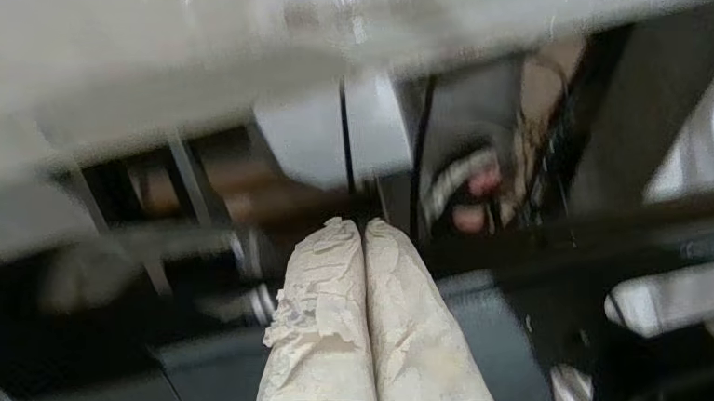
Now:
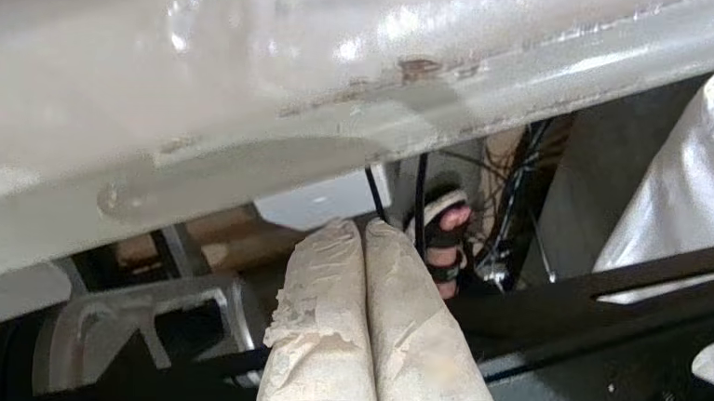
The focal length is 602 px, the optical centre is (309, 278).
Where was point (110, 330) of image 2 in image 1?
[120, 268]
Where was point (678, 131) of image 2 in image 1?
[709, 95]
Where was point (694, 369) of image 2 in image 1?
[607, 309]
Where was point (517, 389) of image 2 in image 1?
hidden
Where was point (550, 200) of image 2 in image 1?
[582, 166]
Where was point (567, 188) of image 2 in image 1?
[599, 154]
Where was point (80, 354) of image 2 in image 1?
[83, 282]
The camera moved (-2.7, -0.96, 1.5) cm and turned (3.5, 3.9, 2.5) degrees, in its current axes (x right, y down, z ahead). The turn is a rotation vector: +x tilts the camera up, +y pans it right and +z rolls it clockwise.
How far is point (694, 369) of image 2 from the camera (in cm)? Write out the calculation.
Same point in image 1: (607, 309)
Lens distortion: small
With the camera's turn undone = (607, 309) rotated by (-3.5, -3.9, -2.5) degrees = (561, 333)
Shift in x = 561 - 694 = -133 px
Pixels from centre = 561 - 309 = 252 px
Depth = (focal length * move right - pixels from centre * move ahead) / shift = (602 * (-2.7) - 252 * 1.5) / (-133) = (-1625.4 - 378) / (-133) = -2003.4 / (-133) = 15.1 cm
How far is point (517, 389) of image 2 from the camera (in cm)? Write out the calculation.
Same point in image 1: hidden, so can't triangulate
Estimated depth ~ 15.5 cm
